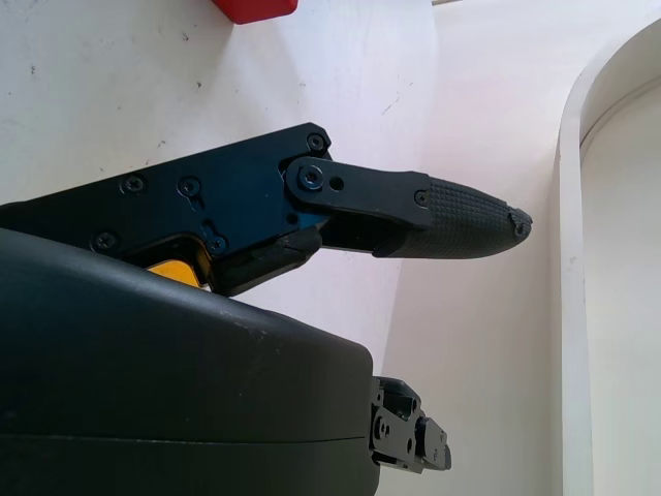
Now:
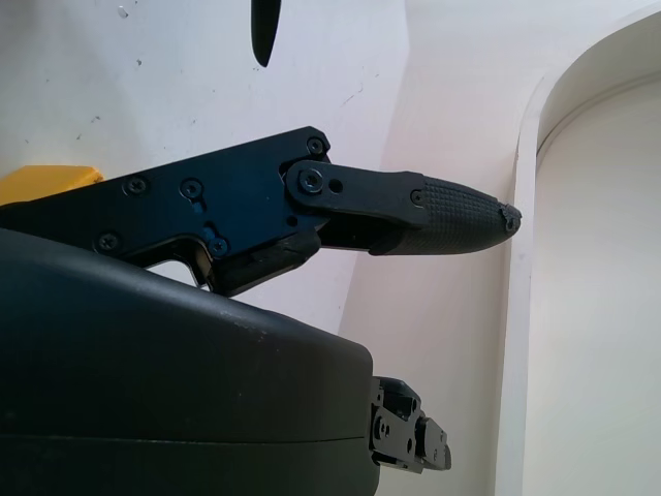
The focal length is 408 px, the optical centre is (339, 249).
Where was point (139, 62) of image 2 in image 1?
[199, 84]
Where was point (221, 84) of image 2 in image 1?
[271, 100]
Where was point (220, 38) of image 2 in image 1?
[269, 55]
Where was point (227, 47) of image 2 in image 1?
[276, 63]
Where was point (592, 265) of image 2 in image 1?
[647, 264]
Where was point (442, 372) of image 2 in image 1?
[493, 381]
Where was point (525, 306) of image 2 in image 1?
[583, 311]
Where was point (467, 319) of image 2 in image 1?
[516, 326]
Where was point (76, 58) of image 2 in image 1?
[145, 84]
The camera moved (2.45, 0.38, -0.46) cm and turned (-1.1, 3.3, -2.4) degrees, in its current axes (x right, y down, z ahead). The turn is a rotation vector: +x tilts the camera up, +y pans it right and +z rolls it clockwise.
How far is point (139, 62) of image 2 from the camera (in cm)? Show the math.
In image 1: (199, 84)
Lens distortion: small
Without the rotation = (199, 84) rotated by (1.1, -3.3, 2.4) degrees = (178, 65)
Disparity in x = 178 − 139 = 39 px
Pixels from centre = 178 − 339 = -161 px
Depth = (focal length × move right − pixels from centre × move ahead) ÷ disparity = (408 × 2.45 − (-161) × (-0.46)) ÷ 39 = (999.6 − 74.06) ÷ 39 = 925.54 ÷ 39 = 23.7 cm
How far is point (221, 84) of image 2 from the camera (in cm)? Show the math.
In image 1: (271, 100)
Lens distortion: small
Without the rotation = (271, 100) rotated by (1.1, -3.3, 2.4) degrees = (253, 86)
Disparity in x = 253 − 221 = 32 px
Pixels from centre = 253 − 339 = -86 px
Depth = (focal length × move right − pixels from centre × move ahead) ÷ disparity = (408 × 2.45 − (-86) × (-0.46)) ÷ 32 = (999.6 − 39.56) ÷ 32 = 960.04 ÷ 32 = 30.0 cm
